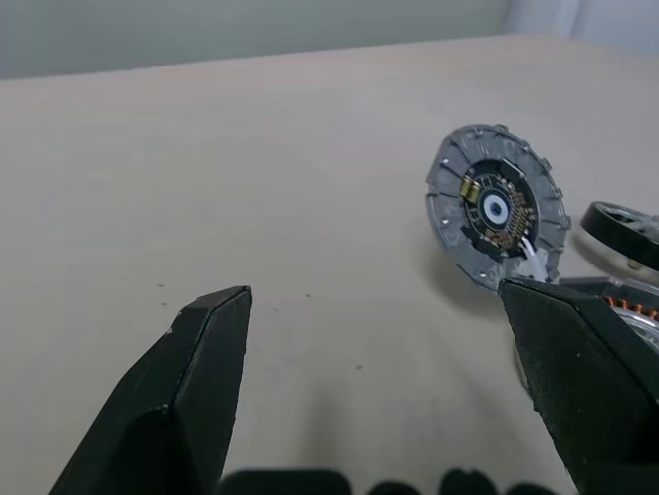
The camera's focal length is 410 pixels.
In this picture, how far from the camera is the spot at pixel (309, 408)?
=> 17.0 cm.
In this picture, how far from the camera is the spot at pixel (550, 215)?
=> 20.2 cm.
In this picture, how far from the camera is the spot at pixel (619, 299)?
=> 19.3 cm.
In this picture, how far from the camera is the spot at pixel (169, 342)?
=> 7.1 cm.
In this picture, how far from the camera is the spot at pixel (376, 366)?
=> 18.8 cm.
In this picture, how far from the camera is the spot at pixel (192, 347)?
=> 6.9 cm.
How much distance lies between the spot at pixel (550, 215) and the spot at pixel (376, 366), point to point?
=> 11.6 cm.
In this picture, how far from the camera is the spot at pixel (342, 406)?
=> 17.1 cm.
